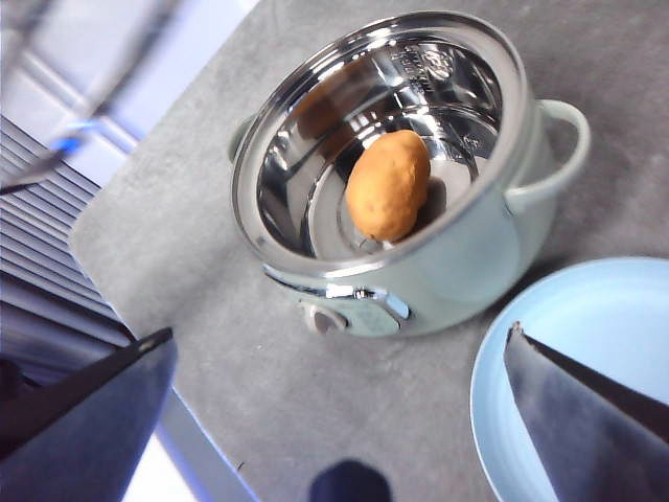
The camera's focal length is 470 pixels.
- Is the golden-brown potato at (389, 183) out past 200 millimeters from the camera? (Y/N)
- Y
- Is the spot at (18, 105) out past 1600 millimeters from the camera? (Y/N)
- N
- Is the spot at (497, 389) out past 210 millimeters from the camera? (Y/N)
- Y
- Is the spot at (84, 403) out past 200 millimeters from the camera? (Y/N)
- N
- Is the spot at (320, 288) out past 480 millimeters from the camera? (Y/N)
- N
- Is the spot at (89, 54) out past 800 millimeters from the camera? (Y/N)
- Y
